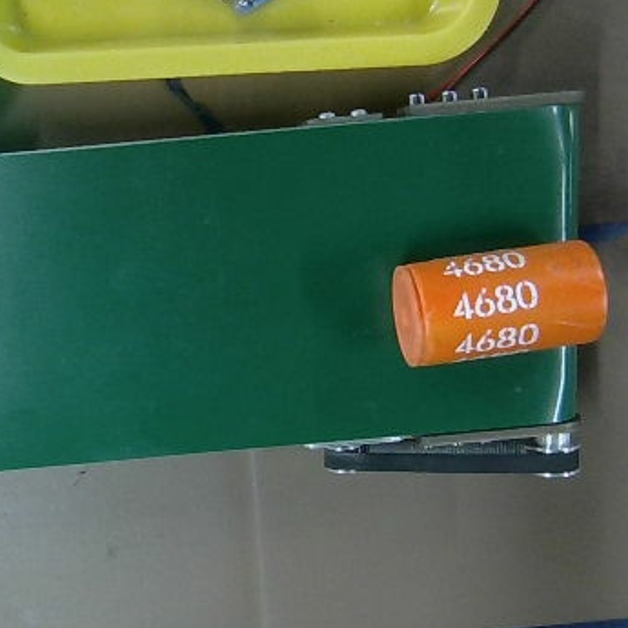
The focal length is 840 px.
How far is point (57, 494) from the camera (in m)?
0.490
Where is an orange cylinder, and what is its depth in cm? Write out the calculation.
Pixel: (506, 301)
Endpoints: (396, 318), (605, 286)
Apparent size = √((605 - 396)² + (318 - 286)²) = 211 px
Physical size ≈ 8.9 cm
Distance from the camera = focal length · physical size / apparent size = 840 · 8.9 / 211 = 35.4 cm
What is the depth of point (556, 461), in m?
0.417
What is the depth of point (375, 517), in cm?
49.7
